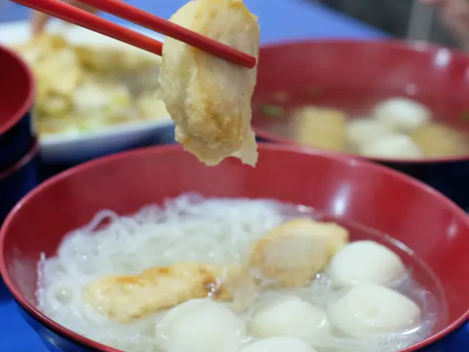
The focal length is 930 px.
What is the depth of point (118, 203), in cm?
41.5
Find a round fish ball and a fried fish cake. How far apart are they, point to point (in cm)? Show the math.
Round fish ball: pixel (373, 311), depth ≈ 35.4 cm
Fried fish cake: pixel (163, 289), depth ≈ 36.3 cm
Offset across the image ≈ 8.1 cm
Depth offset = 36.3 - 35.4 = 0.9 cm
Total distance = sqrt(offset across the image^2 + depth offset^2) = sqrt(8.1^2 + 0.9^2) = 8.1 cm
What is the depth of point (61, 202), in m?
0.390
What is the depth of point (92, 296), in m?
0.360
